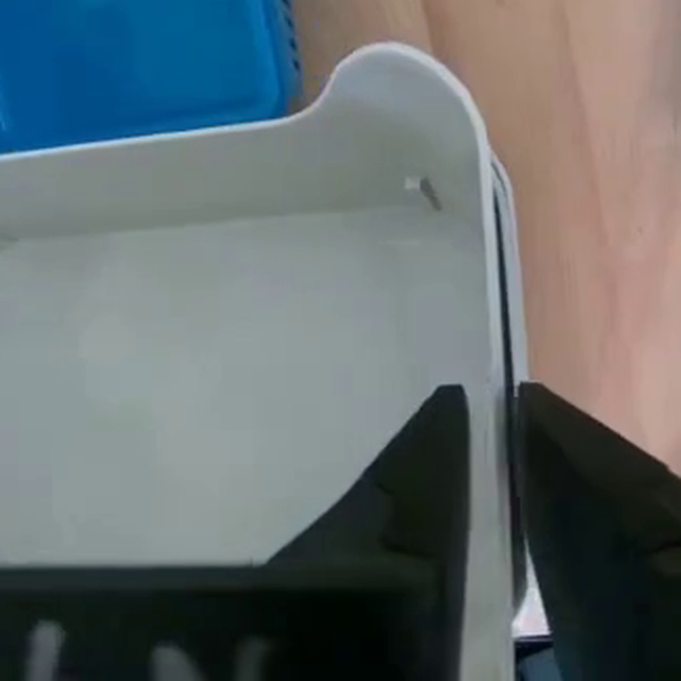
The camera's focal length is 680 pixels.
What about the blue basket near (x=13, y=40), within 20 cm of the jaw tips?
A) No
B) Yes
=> A
